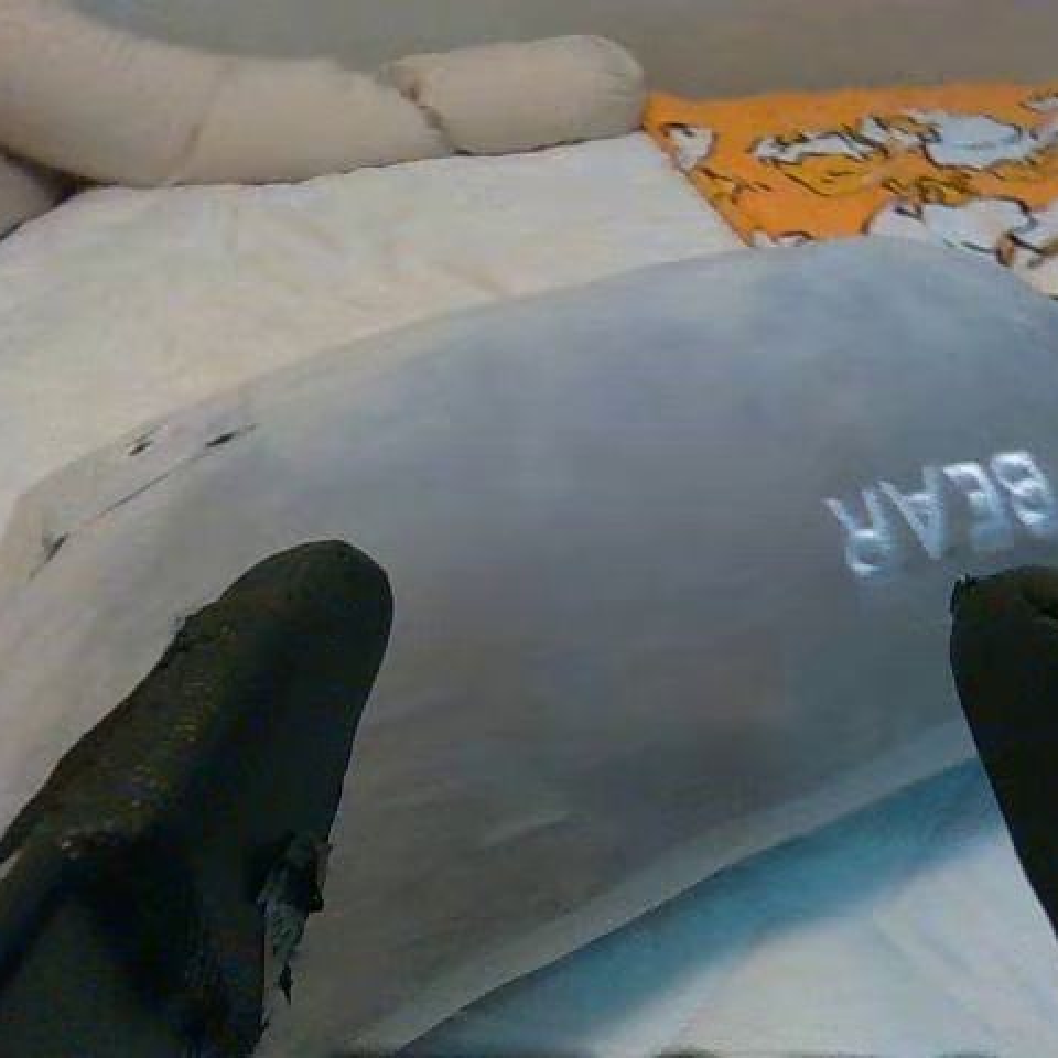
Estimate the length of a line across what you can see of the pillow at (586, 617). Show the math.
Actual size ≈ 17.5 cm
Edge pixels: (456, 319), (700, 878)
Size in the image = sqrt((700 - 456)^2 + (878 - 319)^2) = 610 px
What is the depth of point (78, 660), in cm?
20.1
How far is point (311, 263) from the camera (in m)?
0.801
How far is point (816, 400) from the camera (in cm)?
23.8
